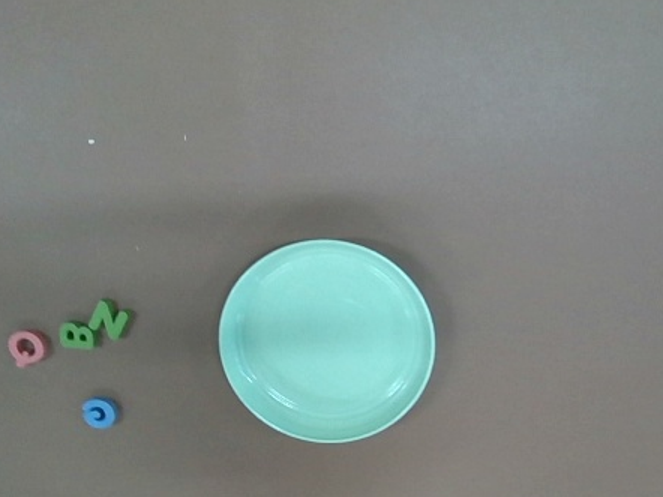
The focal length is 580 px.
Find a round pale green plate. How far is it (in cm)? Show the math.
Pixel: (326, 323)
Edges: (219, 341), (434, 341)
Apparent size = 434 - 219 = 215 px
Physical size ≈ 19.7 cm
Depth = focal length * physical size / apparent size = 580 * 19.7 / 215 = 53.1 cm
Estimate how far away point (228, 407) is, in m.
0.579
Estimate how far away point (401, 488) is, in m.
0.611
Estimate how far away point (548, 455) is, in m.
0.604
